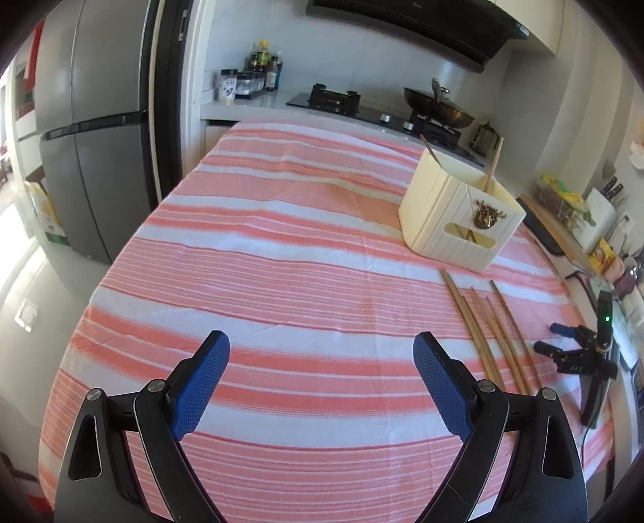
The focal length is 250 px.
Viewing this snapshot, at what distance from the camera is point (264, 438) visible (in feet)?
0.473

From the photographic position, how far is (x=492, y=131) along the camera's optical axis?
903mm

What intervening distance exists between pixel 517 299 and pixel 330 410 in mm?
363

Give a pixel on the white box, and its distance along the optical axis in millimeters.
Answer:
(455,217), 285 millimeters

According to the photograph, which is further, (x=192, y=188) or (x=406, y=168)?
(x=406, y=168)

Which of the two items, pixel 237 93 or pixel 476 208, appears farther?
pixel 237 93

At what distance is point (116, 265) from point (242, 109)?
1.916 feet

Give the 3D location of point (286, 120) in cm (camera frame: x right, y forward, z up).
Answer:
(-9.4, 60.6, 40.6)

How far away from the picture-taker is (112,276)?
0.204m

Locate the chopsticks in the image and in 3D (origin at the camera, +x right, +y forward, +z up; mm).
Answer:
[498,338], at (230, 251, -93)

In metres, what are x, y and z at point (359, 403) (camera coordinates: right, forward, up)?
(0.032, 0.178, -0.111)

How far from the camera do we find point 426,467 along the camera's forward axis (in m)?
0.140

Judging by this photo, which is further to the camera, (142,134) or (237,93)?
(237,93)

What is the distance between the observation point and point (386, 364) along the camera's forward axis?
209mm

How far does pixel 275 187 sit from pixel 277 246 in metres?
0.137

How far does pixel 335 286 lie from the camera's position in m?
0.261

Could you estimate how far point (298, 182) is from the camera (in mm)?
401

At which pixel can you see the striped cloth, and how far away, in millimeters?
(282, 225), 311 millimeters

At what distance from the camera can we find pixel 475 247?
0.309 metres

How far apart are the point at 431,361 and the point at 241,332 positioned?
6.26 inches
